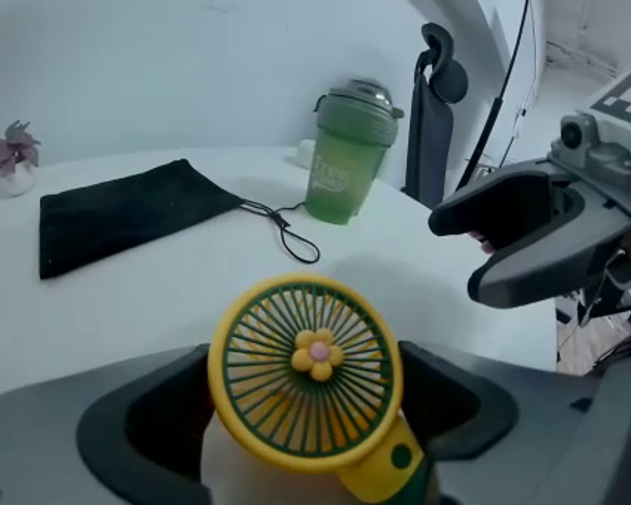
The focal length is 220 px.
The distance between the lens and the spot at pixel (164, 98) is 32.9 cm.
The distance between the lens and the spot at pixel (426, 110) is 42.4 cm.
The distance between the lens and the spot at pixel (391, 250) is 24.7 cm.
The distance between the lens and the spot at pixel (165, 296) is 13.3 cm.
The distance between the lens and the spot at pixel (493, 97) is 129.3 cm.
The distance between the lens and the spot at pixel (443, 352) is 8.5 cm.
